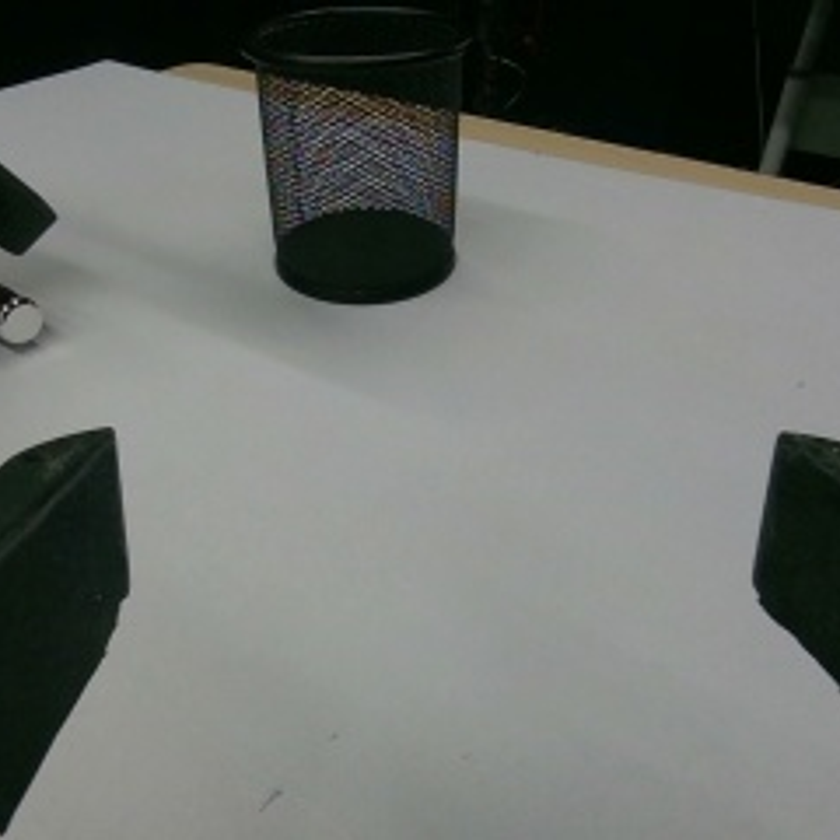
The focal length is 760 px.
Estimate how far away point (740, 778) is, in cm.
16.6
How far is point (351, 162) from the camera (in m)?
0.286
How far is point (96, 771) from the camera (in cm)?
17.0
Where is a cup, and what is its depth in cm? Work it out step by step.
Pixel: (362, 148)
Endpoints: (264, 154), (456, 154)
Span in pixels = 456 - 264 = 192 px
Real span ≈ 7.7 cm
Depth = focal length * real span / span in pixels = 760 * 7.7 / 192 = 30.5 cm
